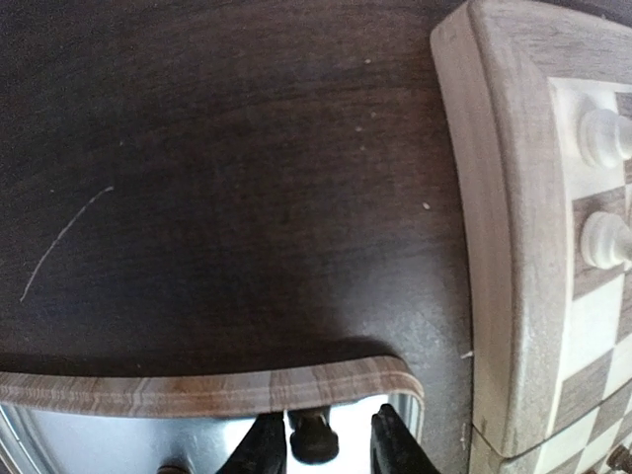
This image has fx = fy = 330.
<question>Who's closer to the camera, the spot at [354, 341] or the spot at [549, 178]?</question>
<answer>It looks like the spot at [549, 178] is nearer.</answer>
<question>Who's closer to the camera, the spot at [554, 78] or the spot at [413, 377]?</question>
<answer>It looks like the spot at [554, 78] is nearer.</answer>
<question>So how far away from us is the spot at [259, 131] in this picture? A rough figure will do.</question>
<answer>8 cm, roughly.</answer>
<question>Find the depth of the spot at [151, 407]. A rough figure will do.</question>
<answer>The camera is 8 cm from the spot at [151, 407].</answer>
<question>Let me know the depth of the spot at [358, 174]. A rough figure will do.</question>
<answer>Around 9 cm.</answer>
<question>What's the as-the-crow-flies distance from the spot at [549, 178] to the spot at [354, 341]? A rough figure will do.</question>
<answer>It comes to 7 cm.</answer>
